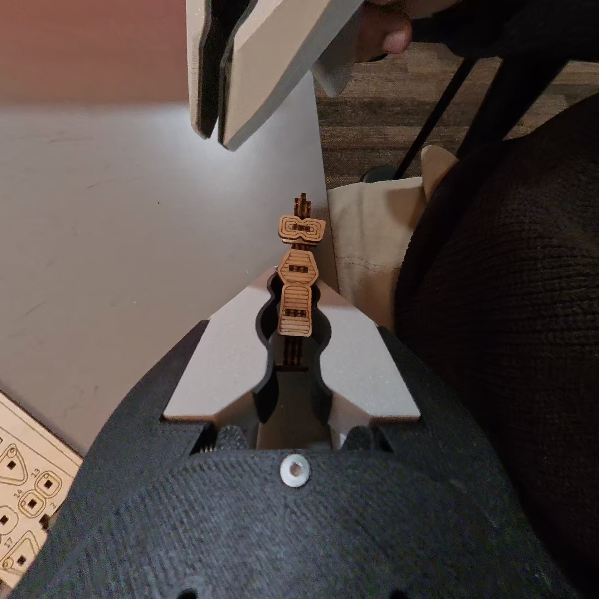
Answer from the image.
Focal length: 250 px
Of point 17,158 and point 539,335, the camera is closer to point 539,335.
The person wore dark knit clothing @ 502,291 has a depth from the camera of 14 cm.
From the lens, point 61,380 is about 14 cm away.
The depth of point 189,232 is 16 cm.
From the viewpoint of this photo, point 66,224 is 16 cm away.
